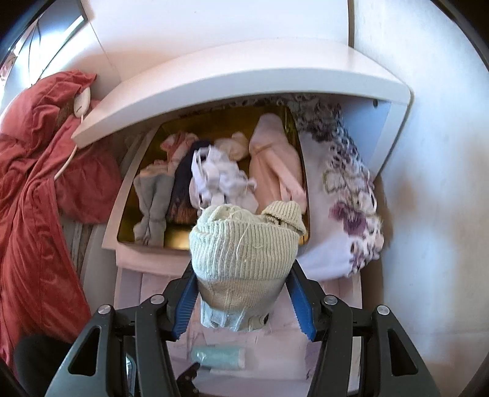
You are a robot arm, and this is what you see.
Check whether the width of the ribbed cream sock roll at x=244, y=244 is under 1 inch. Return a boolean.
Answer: False
